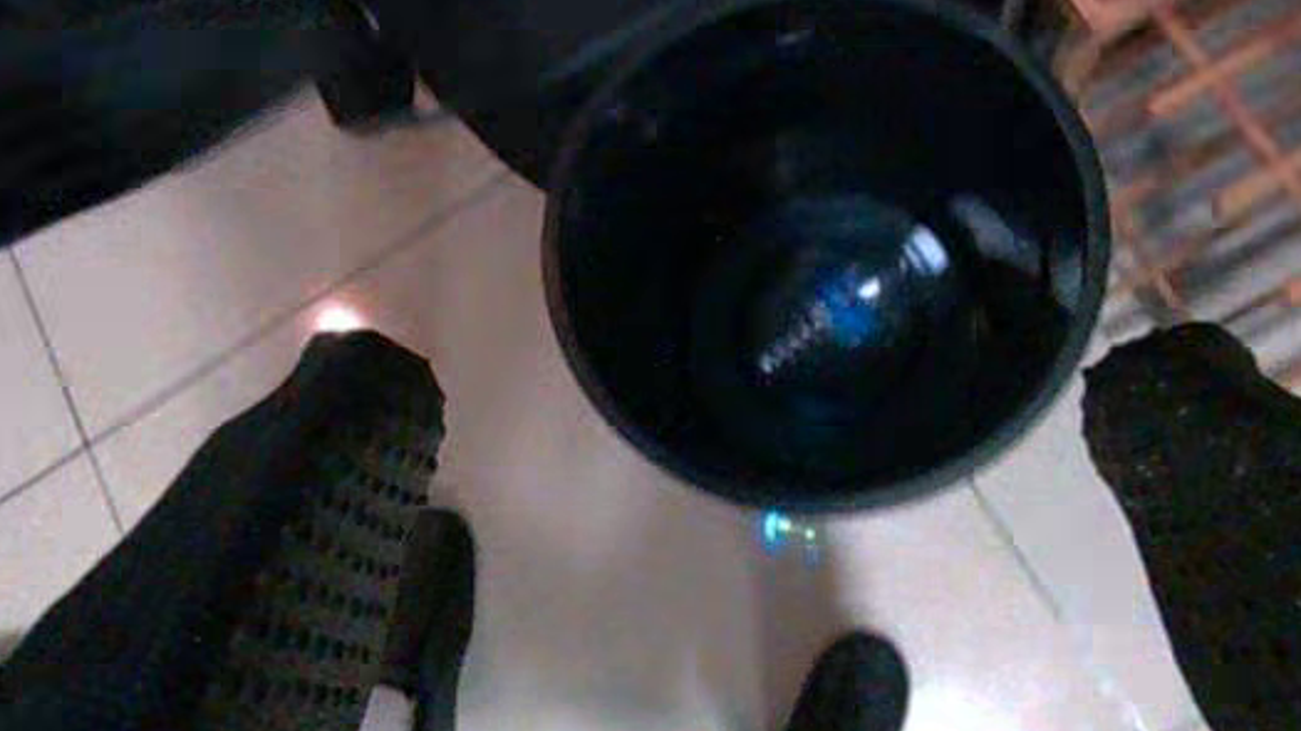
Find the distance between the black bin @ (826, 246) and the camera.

63.6 centimeters

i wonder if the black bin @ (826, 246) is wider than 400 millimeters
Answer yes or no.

no

